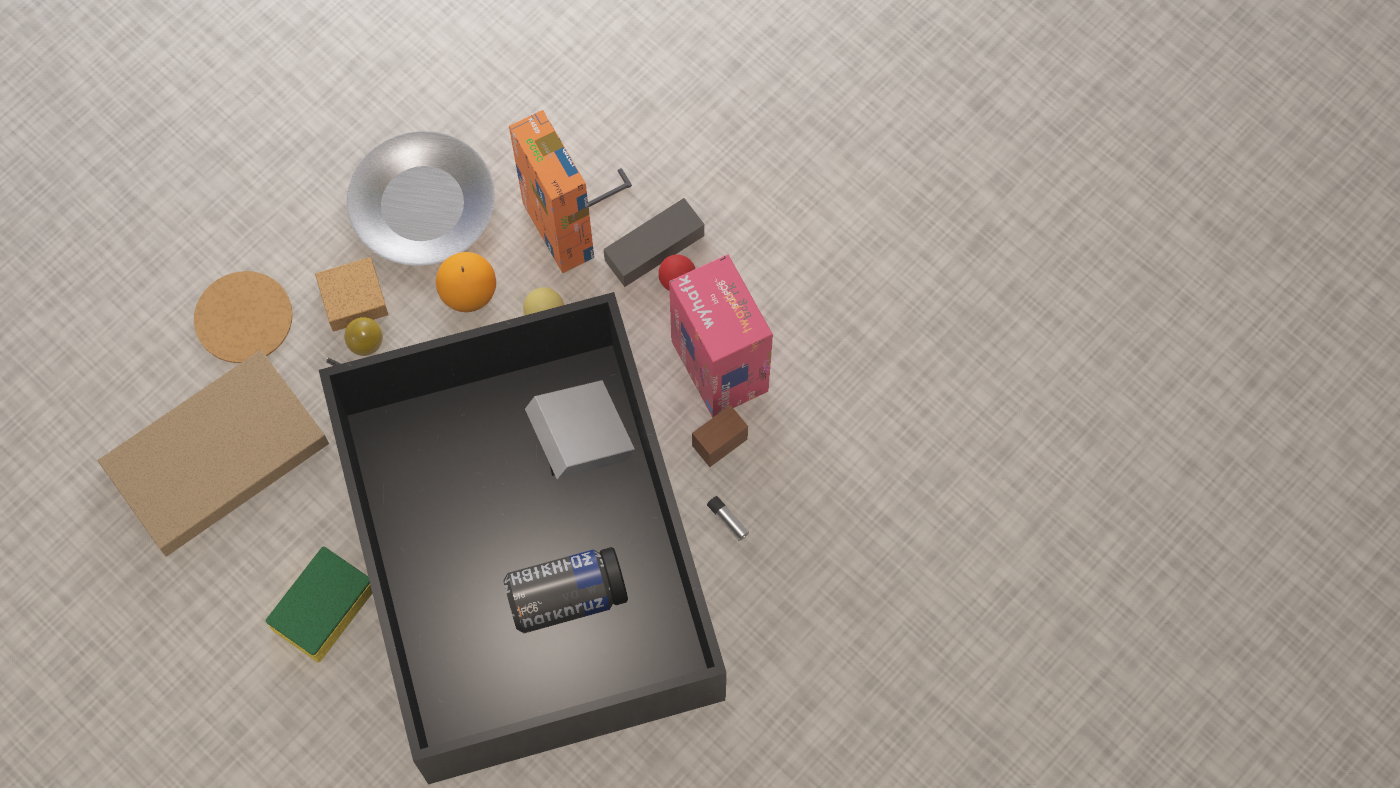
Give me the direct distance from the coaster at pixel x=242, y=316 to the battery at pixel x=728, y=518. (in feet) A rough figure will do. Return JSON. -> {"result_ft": 2}
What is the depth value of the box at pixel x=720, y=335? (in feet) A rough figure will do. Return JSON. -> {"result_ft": 7}
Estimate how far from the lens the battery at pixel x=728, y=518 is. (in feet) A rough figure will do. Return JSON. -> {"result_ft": 7}
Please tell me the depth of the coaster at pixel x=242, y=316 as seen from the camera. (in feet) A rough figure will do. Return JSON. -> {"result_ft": 8}
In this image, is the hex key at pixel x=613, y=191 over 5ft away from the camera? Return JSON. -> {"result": true}
